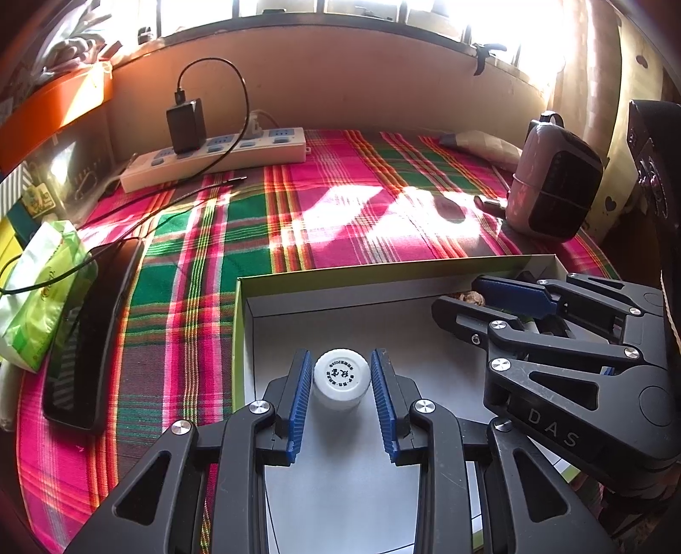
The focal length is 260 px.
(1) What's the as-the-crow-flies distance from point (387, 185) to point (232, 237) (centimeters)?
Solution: approximately 16.9 cm
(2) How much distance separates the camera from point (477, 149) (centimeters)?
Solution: approximately 37.0 cm
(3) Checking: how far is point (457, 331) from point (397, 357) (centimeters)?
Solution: approximately 3.9 cm
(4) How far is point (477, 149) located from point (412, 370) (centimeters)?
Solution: approximately 41.0 cm
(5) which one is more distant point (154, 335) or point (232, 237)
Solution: point (232, 237)
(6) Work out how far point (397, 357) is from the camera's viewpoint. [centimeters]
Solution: approximately 13.9 cm
